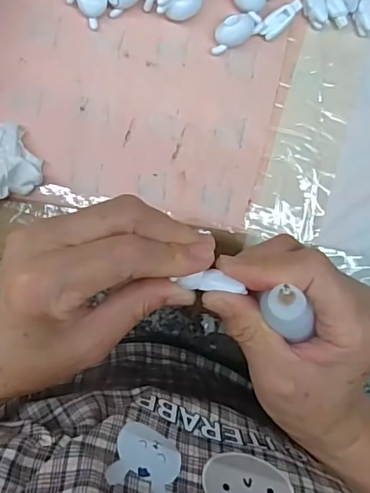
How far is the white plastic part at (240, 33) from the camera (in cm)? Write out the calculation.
Edge pixels: (211, 49), (262, 21)
True span ≈ 3.7 cm
Span in pixels = √((262 - 211)² + (49 - 21)²) = 58 px
Focal length ≈ 470 px
Distance from the camera = focal length × true span / span in pixels = 470 × 3.7 / 58 = 30.0 cm
